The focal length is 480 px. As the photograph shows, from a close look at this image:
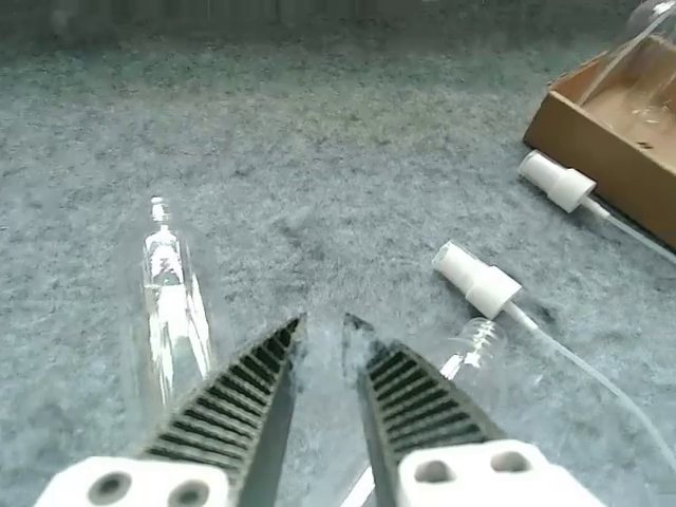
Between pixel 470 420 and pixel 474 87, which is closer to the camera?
pixel 470 420

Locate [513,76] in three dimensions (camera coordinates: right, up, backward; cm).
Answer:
(14.0, 13.9, -38.1)

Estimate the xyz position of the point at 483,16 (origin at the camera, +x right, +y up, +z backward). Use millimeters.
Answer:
(130, 211, -430)

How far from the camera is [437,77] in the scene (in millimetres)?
363

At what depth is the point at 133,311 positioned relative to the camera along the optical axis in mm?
215

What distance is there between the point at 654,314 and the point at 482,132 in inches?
6.07

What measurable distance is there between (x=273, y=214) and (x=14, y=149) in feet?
0.47

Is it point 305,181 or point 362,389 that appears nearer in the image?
point 362,389

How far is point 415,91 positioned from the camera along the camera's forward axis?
1.144 feet

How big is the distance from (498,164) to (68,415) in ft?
0.90

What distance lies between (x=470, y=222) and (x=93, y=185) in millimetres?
209

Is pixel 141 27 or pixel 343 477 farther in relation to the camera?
pixel 141 27

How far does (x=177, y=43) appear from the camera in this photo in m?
0.34

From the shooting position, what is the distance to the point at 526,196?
0.983 feet

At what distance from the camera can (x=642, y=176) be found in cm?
28.2

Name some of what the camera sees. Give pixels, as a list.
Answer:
- uncapped glass bottle (169, 297)

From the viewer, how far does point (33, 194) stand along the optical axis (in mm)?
244

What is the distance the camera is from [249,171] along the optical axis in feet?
0.91
